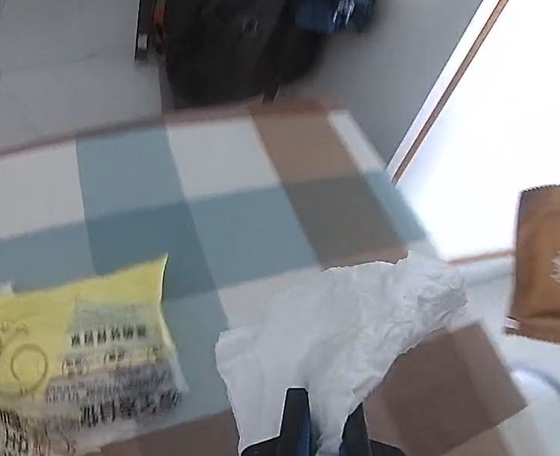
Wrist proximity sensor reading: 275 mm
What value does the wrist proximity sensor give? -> 275 mm
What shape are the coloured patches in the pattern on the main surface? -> The patches are four-sided, roughly square or rectangular blocks.
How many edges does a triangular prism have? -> Nine edges
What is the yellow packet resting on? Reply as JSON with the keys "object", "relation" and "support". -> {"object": "yellow packet", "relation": "on", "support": "checked surface"}
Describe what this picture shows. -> A dark gripper is at a crumpled white tissue over a checked surface, with a yellow printed packet on the left and a brown packet at the right edge.
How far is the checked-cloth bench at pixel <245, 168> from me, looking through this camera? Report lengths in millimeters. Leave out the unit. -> 325
